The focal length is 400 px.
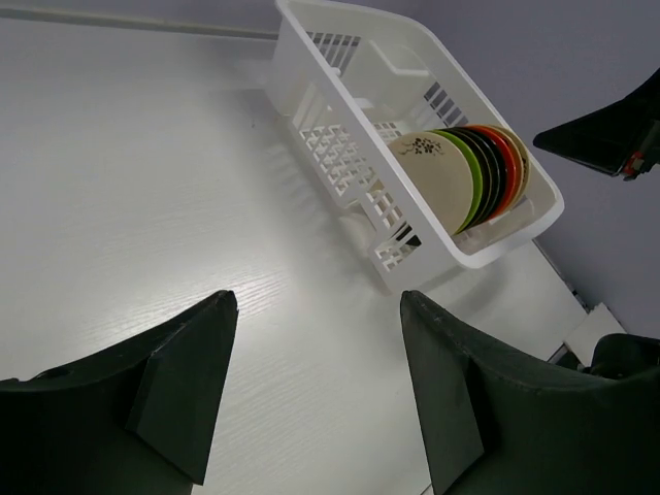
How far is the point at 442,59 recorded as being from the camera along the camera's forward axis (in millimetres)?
666

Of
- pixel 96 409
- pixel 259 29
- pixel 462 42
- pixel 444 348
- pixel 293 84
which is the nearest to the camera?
pixel 96 409

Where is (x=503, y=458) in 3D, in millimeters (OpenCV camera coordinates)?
(28, 34, 66)

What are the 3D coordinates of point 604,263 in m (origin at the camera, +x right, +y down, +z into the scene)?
(0.509, 0.019, 0.748)

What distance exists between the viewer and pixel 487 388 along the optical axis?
0.069m

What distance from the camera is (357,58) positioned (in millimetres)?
666

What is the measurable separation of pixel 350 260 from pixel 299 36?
284mm

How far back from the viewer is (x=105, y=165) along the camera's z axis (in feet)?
1.433

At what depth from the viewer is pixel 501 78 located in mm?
796

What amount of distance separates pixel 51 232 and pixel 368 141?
33.1 centimetres

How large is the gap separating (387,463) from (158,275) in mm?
298

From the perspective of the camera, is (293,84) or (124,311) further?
(293,84)

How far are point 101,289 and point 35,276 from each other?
53 millimetres

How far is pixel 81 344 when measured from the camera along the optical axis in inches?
13.31

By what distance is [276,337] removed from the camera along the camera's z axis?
0.425 meters

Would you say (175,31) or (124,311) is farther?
(175,31)

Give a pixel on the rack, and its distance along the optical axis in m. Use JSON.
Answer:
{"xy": [548, 205], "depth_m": 0.579}

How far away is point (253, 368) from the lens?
39.5 centimetres
